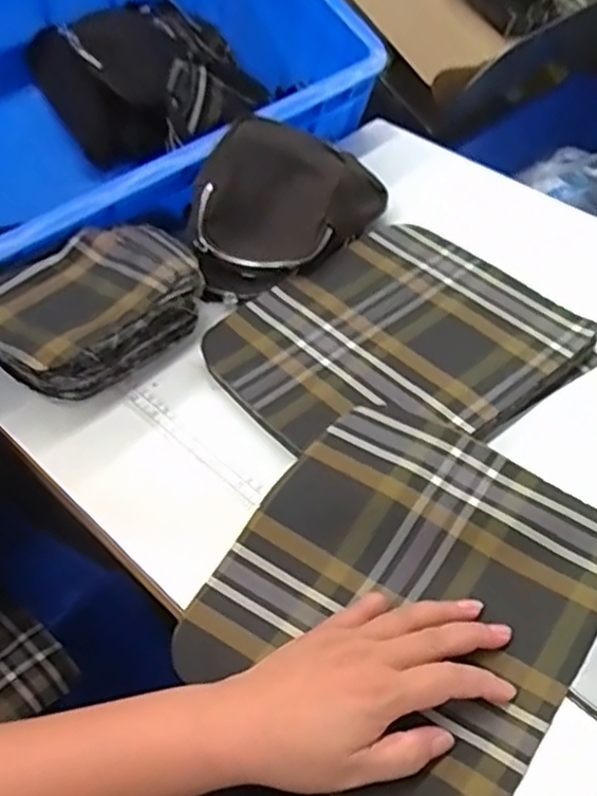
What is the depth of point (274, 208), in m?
0.60
